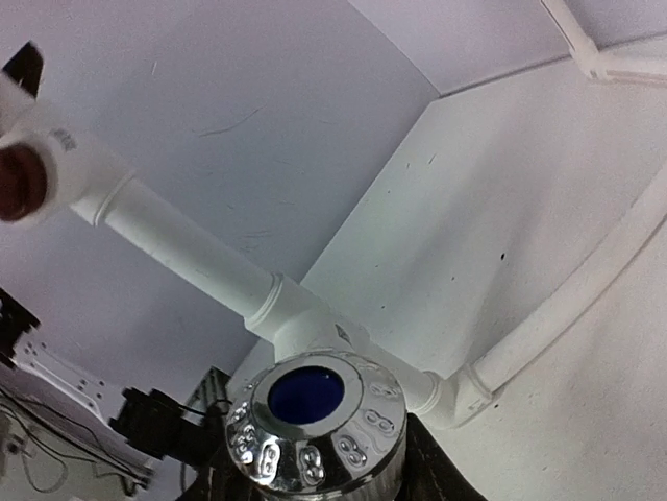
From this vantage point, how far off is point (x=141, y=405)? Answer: 39.8 centimetres
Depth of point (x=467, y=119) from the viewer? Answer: 52.0 centimetres
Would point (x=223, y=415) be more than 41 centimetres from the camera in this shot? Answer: yep
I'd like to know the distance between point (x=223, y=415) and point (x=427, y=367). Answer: 37.5 centimetres
